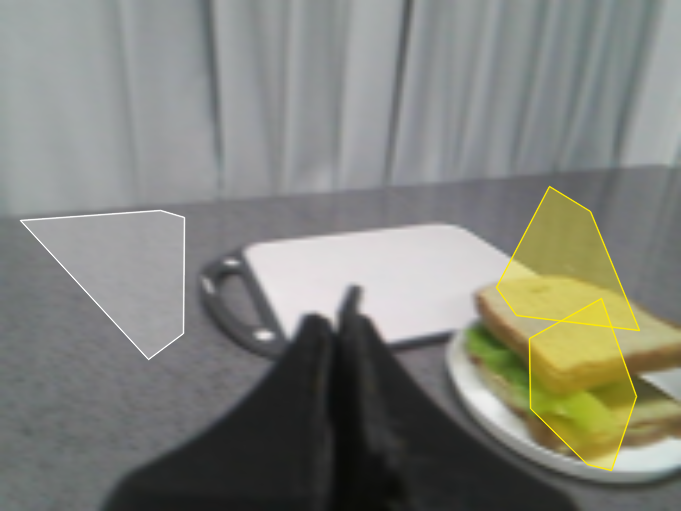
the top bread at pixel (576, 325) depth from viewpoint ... 37.7 centimetres
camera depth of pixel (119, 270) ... 55.7 centimetres
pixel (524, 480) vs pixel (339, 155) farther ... pixel (339, 155)
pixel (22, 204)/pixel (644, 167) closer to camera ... pixel (22, 204)
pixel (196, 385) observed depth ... 39.5 centimetres
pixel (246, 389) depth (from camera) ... 40.7 centimetres
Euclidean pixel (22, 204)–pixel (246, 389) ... 47.1 centimetres
